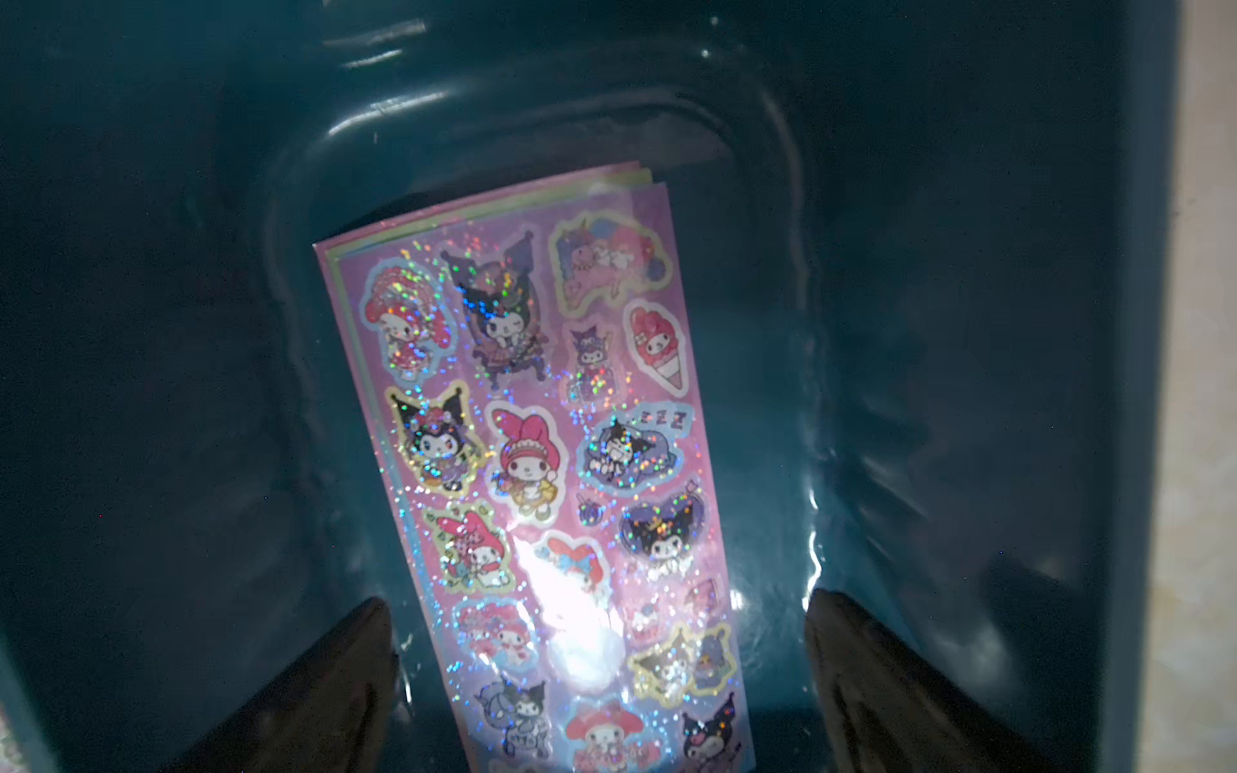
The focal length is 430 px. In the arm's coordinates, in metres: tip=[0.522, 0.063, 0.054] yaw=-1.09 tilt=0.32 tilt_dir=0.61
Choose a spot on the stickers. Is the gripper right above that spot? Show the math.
Stickers: at (536, 435)
Where the gripper would land: (610, 540)
Offset right in the picture ≈ -0.021 m
Offset up in the picture ≈ 0.029 m
Picture right, in the arm's axes = (cos(yaw), sin(yaw)) = (cos(-1.09), sin(-1.09)) = (0.462, -0.887)
Picture up, in the arm's axes = (-sin(yaw), cos(yaw)) = (0.887, 0.462)
Move = offset right × picture right + offset up × picture up = -0.021 × (0.462, -0.887) + 0.029 × (0.887, 0.462) = (0.016, 0.032) m
Goal = tip + move = (0.522, 0.063) + (0.016, 0.032) = (0.538, 0.095) m
Length of the move = √(0.016² + 0.032²) = 0.036 m
Lined up (within 0.02 m)? 0.036 ≥ 0.02, so no
